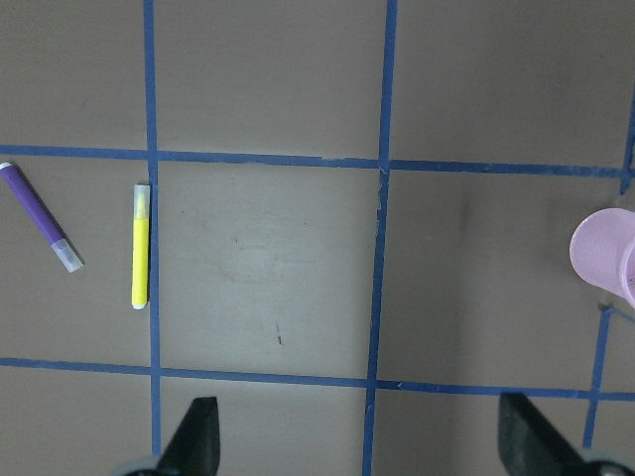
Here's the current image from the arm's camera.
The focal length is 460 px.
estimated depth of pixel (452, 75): 45.4 centimeters
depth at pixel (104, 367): 51.9 centimeters
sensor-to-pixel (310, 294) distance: 49.5 centimeters
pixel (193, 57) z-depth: 46.3 centimeters
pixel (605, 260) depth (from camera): 41.0 centimeters
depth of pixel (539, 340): 49.2 centimeters
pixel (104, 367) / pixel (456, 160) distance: 44.6 centimeters
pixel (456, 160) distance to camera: 46.7 centimeters
